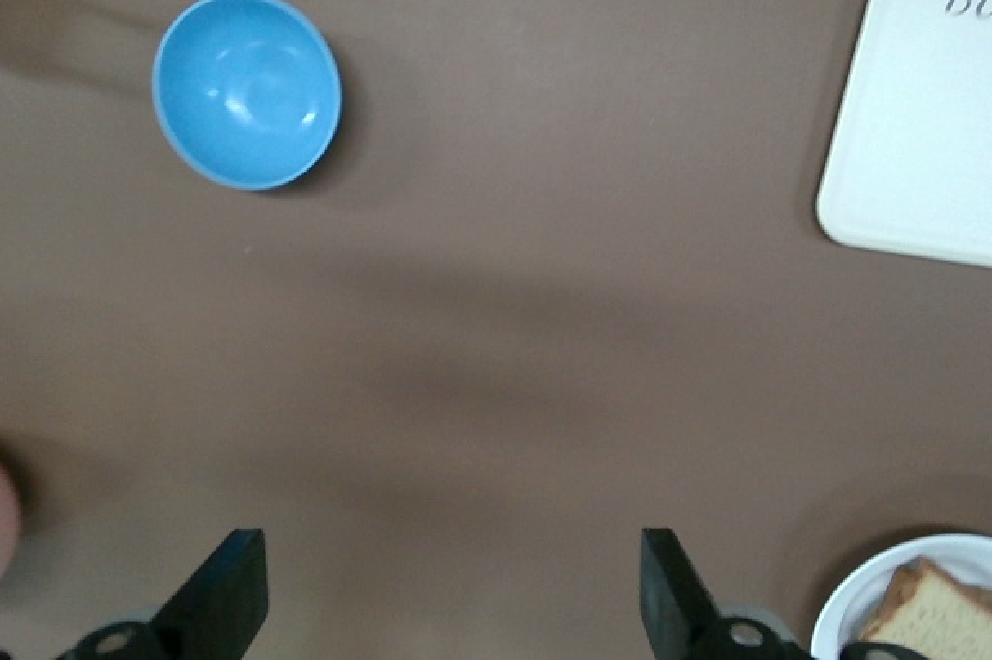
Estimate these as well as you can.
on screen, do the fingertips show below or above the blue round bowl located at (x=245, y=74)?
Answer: below
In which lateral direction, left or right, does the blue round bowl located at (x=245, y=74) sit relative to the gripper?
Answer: left
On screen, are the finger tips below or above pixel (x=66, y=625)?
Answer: above
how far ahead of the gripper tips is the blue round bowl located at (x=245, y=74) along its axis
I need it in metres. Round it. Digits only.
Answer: 0.34
